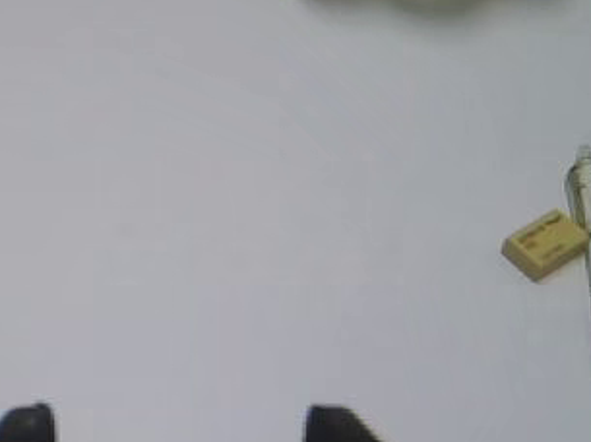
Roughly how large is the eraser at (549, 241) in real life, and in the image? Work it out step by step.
Real size ≈ 3.4 cm
Opposite edges: (514, 264), (576, 225)
Apparent size = √((576 − 514)² + (264 − 225)²) = 73 px
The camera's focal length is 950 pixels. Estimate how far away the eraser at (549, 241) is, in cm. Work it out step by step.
Depth = focal length × real size / apparent size = 950 × 3.4 / 73 = 44.2 cm
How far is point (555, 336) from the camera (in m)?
0.41
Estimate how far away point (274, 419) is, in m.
0.39
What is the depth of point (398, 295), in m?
0.43
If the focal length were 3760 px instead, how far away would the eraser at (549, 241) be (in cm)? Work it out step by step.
Depth = focal length × real size / apparent size = 3760 × 3.4 / 73 = 175.1 cm
